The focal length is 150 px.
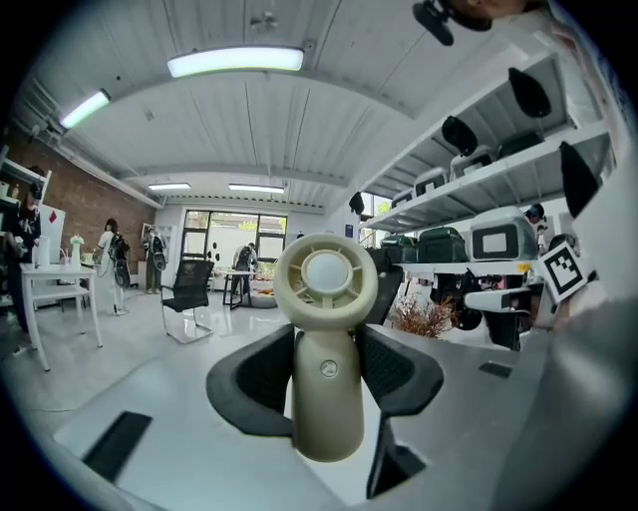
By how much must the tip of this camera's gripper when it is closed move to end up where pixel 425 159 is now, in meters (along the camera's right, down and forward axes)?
(0.815, -0.815, 0.842)

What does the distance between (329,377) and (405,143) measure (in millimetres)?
2456

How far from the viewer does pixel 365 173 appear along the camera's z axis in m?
2.67

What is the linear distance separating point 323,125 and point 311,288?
8.148ft

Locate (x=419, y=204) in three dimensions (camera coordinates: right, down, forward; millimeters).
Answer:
(612, -317, 834)

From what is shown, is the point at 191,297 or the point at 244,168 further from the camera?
the point at 244,168

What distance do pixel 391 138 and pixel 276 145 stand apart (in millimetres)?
1812

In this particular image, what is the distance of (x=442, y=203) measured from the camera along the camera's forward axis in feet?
2.70

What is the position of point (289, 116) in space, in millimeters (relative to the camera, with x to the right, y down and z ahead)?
(-439, -1847, 1577)

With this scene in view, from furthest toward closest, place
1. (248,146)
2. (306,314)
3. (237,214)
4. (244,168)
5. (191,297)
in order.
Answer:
(237,214), (244,168), (248,146), (191,297), (306,314)

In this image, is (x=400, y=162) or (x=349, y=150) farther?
(x=349, y=150)

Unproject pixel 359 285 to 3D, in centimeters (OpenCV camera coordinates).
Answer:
(2.4, 2.0, 9.3)

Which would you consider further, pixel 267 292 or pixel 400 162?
pixel 267 292

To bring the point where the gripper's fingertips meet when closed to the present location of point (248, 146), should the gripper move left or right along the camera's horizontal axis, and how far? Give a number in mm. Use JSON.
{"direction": "left", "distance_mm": 1258}

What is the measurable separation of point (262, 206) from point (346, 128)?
132.73 inches

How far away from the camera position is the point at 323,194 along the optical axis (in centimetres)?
392.3

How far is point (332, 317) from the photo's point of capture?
0.08 metres

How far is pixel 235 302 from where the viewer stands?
2.92 m

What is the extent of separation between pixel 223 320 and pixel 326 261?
2800 millimetres

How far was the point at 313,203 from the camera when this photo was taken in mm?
4530

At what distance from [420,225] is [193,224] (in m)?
5.69

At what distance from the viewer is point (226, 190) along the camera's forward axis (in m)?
3.53

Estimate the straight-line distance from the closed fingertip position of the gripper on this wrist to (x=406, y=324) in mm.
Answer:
482

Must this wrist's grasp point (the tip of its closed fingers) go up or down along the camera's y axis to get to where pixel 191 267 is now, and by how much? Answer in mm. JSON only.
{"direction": "down", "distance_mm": 110}

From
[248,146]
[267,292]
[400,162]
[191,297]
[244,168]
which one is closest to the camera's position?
[400,162]

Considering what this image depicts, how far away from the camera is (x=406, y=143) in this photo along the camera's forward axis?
1.59 meters

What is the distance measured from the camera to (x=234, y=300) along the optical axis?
3027 millimetres
